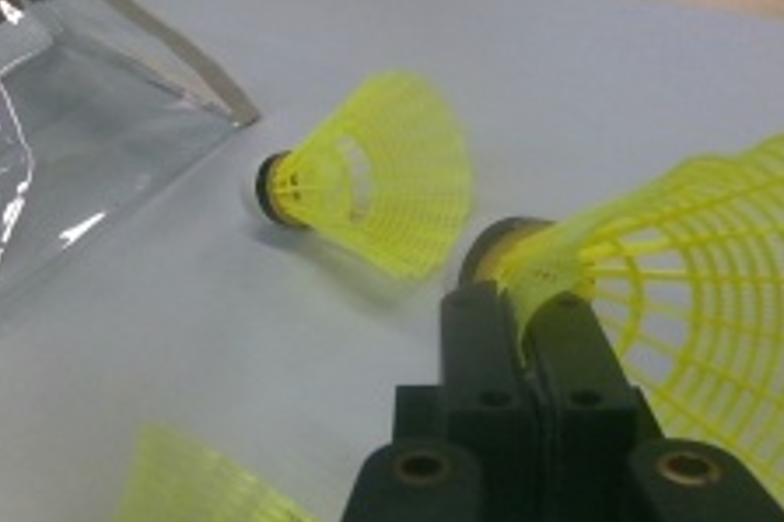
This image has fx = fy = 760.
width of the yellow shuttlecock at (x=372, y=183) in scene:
0.057 meters
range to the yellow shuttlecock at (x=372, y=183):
0.261 meters
